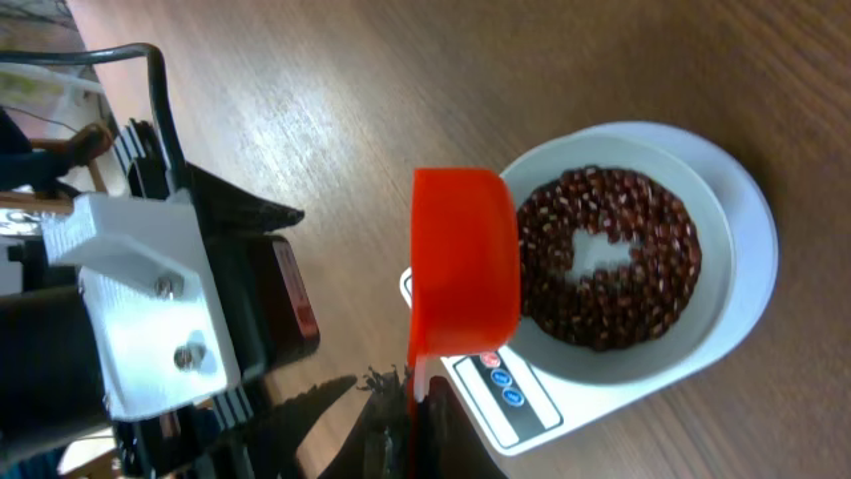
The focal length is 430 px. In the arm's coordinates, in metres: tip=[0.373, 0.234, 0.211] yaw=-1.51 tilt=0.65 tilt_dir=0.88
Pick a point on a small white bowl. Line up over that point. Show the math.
Small white bowl: at (714, 288)
Spot straight below the gripper: (569, 301)
Error right in the image ≈ 0.067 m
Error up in the image ≈ 0.013 m
Image right, in the arm's axes = (cos(yaw), sin(yaw)) = (cos(-1.51), sin(-1.51)) = (0.061, -0.998)
Image up, in the arm's axes = (-sin(yaw), cos(yaw)) = (0.998, 0.061)
Move = error right * image right + error up * image up = 0.067 * (0.061, -0.998) + 0.013 * (0.998, 0.061) = (0.017, -0.066) m
New position = tip + move = (0.373, 0.234) + (0.017, -0.066) = (0.390, 0.168) m
Length of the move = sqrt(0.017^2 + (-0.066)^2) = 0.068 m
Lined up before the move (within 0.02 m)? 0.068 >= 0.02, so no
